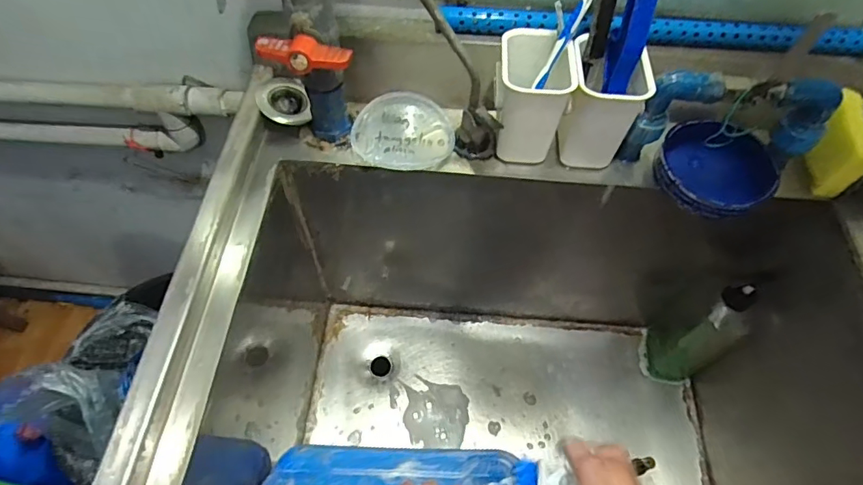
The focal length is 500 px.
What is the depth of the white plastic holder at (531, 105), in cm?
52.9
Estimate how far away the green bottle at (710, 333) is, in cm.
73.2
